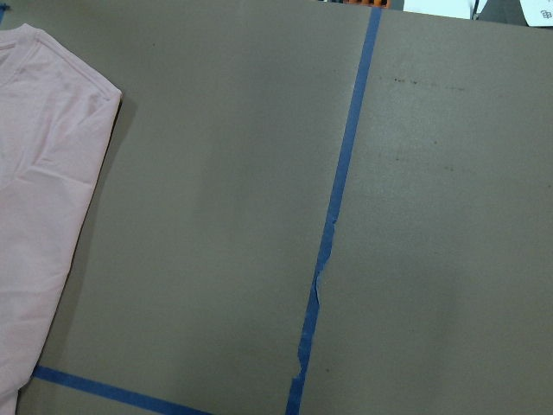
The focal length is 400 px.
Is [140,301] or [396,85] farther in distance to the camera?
[396,85]

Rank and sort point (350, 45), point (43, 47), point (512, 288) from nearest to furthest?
point (512, 288) < point (350, 45) < point (43, 47)

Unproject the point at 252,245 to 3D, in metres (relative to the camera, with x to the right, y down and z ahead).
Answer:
(-0.022, 0.035, 0.347)

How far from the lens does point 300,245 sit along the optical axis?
1.128 ft

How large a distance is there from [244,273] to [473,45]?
0.304m

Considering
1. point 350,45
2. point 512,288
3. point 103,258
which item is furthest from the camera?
point 350,45

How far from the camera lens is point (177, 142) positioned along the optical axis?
1.245ft

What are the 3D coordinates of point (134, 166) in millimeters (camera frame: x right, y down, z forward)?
(-135, -37, 376)

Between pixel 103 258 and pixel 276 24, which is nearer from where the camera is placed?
pixel 103 258

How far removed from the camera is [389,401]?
0.306 meters

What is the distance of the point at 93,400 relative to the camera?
0.324 m

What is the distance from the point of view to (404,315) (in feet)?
1.057

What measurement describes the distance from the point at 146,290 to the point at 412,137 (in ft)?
0.890

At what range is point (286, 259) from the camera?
1.119 ft

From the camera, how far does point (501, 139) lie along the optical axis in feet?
1.163

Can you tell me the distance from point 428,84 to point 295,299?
0.233 m

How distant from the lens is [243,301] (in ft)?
1.099

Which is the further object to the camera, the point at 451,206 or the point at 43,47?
the point at 43,47

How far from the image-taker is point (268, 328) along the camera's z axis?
0.328 metres

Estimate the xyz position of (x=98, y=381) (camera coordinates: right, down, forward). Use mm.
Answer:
(-147, 144, 328)

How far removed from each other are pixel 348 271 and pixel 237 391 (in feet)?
0.429

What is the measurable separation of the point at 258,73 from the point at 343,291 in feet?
0.731

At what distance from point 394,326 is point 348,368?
50mm
